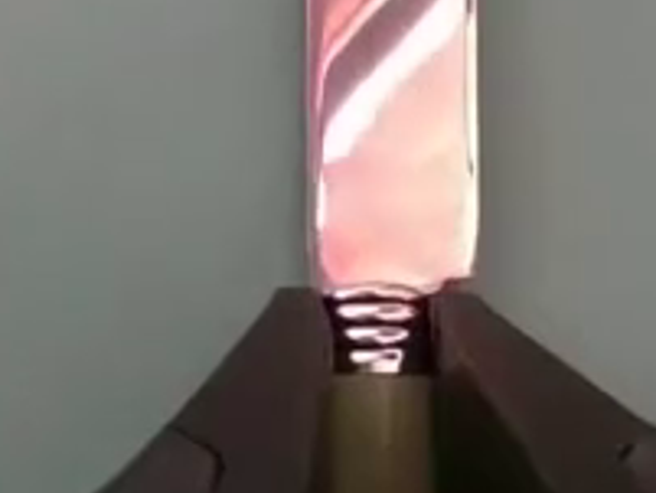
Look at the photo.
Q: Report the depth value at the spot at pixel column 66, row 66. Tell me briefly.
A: 0.109 m.
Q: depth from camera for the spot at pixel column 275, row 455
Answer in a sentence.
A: I'd estimate 0.071 m.
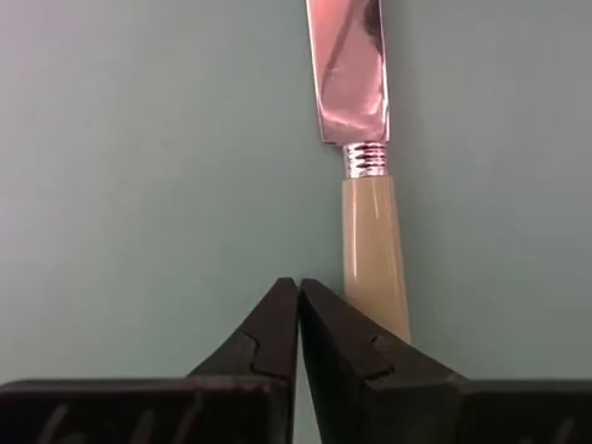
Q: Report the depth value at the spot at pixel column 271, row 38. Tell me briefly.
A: 0.107 m.
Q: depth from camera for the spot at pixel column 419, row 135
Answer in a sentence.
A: I'd estimate 0.106 m.
